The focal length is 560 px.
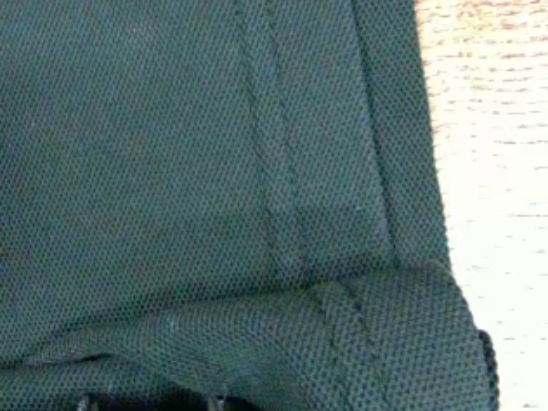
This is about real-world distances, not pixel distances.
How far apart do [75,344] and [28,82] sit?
0.05m

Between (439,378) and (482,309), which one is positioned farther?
(482,309)

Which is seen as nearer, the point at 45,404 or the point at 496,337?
the point at 45,404

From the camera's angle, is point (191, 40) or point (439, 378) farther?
point (191, 40)

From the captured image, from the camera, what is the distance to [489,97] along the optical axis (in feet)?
0.35

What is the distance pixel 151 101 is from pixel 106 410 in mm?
53

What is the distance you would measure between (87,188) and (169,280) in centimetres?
2.2

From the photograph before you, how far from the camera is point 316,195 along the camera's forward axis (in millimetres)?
100

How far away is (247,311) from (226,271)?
0.01m

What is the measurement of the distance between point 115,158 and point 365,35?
4.9 centimetres

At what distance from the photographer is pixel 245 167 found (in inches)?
3.90

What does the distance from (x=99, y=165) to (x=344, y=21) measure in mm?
50

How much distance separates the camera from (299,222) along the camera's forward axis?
9.9cm

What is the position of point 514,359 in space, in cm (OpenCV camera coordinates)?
(4.1, 2.7, 10.6)

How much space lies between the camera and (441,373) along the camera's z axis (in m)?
0.08

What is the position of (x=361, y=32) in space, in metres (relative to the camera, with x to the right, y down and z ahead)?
(0.015, -0.030, 0.103)

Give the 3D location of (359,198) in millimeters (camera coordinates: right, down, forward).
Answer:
(14, -1, 100)

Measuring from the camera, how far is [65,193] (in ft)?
0.31

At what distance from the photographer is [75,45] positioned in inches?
3.81

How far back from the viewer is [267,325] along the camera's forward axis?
0.266 feet

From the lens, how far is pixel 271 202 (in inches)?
3.91
